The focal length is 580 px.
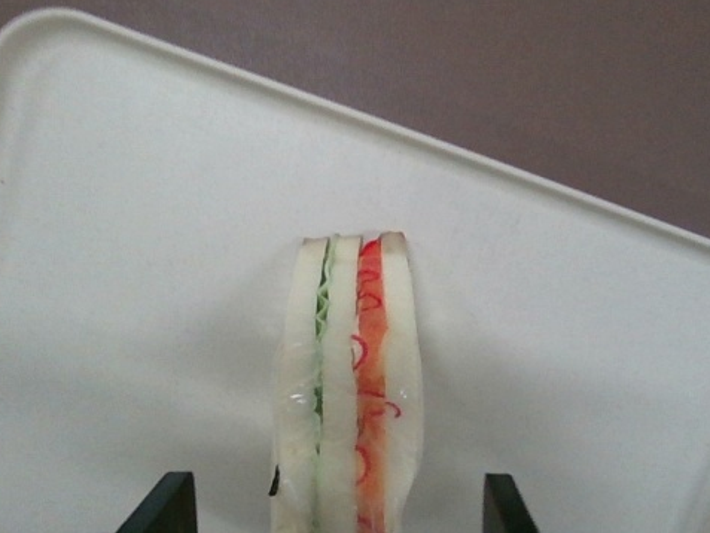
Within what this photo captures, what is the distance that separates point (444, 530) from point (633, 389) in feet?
0.380

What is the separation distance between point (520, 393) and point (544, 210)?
87mm

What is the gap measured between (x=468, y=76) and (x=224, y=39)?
10.8 centimetres

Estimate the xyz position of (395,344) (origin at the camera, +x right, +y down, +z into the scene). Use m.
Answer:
(0.015, 0.029, 0.212)

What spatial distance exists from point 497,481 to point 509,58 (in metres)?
0.193

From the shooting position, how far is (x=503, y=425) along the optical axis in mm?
271

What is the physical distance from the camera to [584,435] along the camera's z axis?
10.71 inches

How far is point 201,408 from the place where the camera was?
10.56 inches

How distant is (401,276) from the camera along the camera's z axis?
0.788 feet

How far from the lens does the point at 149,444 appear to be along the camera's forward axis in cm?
26.9

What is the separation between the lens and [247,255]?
26.3cm

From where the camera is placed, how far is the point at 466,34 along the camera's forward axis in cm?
25.9

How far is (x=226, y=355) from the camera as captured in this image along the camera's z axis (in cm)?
26.7

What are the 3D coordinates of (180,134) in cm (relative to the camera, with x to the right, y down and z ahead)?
(-7.5, -5.7, 25.9)

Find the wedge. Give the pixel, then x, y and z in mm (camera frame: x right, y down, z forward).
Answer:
(347, 432), at (-2, 57, 194)
